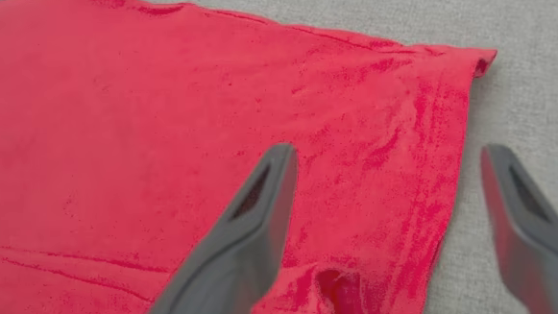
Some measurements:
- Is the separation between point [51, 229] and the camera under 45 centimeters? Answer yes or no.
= Yes
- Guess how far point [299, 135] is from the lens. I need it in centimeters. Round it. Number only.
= 25
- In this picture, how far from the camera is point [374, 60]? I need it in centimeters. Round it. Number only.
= 26
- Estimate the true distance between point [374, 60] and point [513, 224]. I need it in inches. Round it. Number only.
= 8
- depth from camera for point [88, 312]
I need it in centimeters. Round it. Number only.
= 22
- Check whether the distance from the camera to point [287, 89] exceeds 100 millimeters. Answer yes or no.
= Yes
